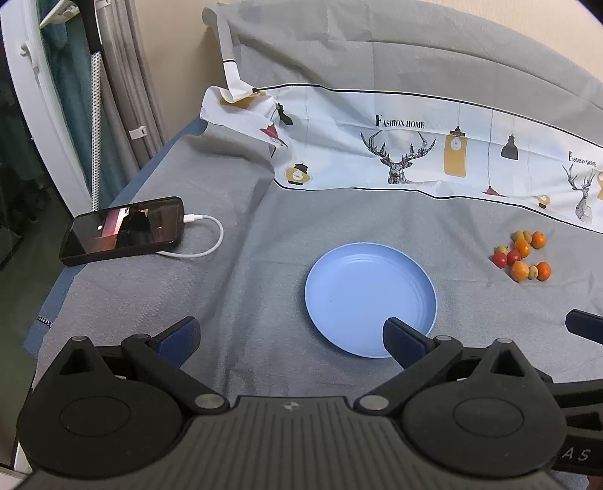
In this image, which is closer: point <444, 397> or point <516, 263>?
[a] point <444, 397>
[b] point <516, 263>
a
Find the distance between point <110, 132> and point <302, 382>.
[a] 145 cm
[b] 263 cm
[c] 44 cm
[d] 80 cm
d
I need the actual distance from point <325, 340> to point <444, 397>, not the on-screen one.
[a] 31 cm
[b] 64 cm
a
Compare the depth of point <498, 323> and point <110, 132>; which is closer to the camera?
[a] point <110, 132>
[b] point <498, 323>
b
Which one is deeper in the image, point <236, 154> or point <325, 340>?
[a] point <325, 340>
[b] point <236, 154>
b
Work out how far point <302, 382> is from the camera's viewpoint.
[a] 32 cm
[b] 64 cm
a
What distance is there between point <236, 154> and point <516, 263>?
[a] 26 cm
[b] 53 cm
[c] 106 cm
b
